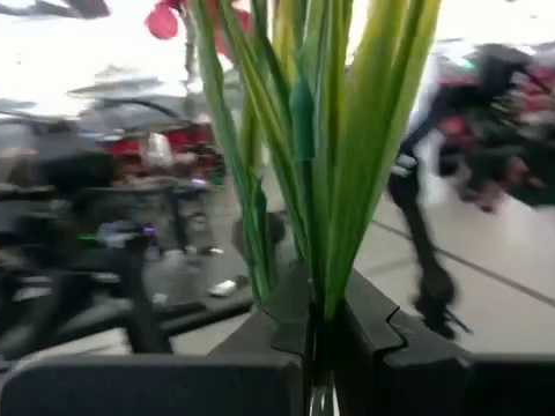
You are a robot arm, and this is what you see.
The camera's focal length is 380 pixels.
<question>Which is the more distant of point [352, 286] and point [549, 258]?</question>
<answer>point [549, 258]</answer>
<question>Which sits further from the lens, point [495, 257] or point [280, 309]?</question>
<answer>point [495, 257]</answer>
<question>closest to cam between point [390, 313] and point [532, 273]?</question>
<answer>point [390, 313]</answer>
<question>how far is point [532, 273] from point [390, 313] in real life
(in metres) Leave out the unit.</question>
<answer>3.7</answer>
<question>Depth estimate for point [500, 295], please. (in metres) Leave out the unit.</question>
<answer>2.8</answer>
